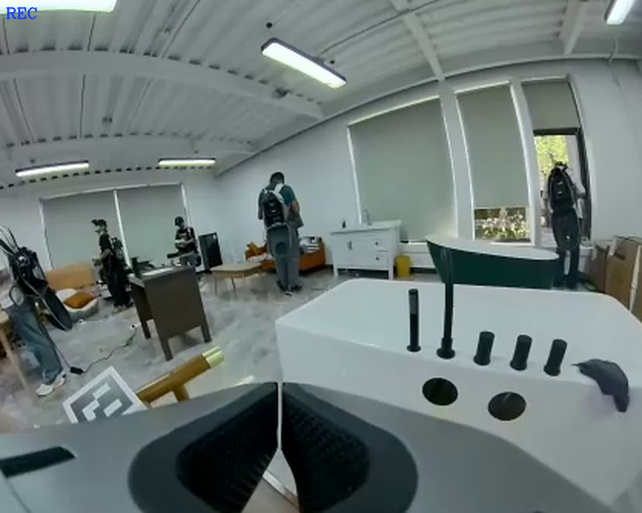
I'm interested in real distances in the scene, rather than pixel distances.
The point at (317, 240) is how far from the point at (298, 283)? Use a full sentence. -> Measured point to point, the point at (298, 283) and the point at (317, 240) are 4.1 ft apart.
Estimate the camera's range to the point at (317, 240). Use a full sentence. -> Looking through the camera, the point at (317, 240) is about 14.0 ft away.
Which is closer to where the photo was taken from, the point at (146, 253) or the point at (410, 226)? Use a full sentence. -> Of the point at (146, 253) and the point at (410, 226), the one in front from the camera's view is the point at (410, 226).
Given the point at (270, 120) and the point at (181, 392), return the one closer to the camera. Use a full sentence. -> Comparing the point at (270, 120) and the point at (181, 392), the smaller distance from the camera belongs to the point at (181, 392).
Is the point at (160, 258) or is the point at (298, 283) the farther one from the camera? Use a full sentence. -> Between the point at (160, 258) and the point at (298, 283), the greater distance from the camera belongs to the point at (160, 258).
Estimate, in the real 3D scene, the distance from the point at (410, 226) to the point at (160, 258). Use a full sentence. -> The distance from the point at (410, 226) to the point at (160, 258) is 16.6 ft.
